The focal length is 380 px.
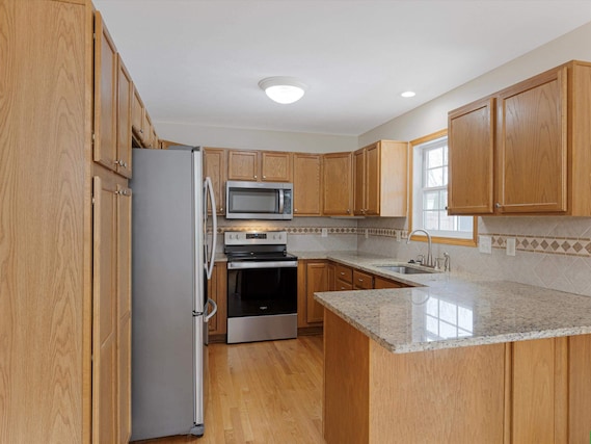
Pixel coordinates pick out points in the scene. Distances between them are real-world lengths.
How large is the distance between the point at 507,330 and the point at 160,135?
160 inches

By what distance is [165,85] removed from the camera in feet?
10.4

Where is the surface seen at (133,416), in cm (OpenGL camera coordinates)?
(-94, -113, -224)

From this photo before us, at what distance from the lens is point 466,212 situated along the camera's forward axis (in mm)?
2494

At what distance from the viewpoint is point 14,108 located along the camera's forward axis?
1.31 meters

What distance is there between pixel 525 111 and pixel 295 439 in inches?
90.5

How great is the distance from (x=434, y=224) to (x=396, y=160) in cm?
76

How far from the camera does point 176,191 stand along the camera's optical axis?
2246 millimetres

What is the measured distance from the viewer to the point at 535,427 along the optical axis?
1720mm

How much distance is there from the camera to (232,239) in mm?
4562

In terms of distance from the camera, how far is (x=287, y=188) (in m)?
4.50

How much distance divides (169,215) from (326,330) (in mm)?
1121

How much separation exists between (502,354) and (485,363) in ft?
0.30

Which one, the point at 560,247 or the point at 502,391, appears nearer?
the point at 502,391

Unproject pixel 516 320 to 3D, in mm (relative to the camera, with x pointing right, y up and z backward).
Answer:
(921, -410, -1542)

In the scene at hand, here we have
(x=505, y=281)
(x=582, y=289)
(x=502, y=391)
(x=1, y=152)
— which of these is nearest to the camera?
(x=1, y=152)

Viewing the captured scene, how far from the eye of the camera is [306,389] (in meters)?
2.95

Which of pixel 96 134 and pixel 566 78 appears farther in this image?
pixel 566 78

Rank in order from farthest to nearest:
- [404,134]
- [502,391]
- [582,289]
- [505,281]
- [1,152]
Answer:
1. [404,134]
2. [505,281]
3. [582,289]
4. [502,391]
5. [1,152]

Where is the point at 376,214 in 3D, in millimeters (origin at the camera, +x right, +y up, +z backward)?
(850, 76, -3928)

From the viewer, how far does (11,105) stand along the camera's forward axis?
1311 millimetres

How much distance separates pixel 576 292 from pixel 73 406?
2.47 metres

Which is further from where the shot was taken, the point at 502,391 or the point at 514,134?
the point at 514,134
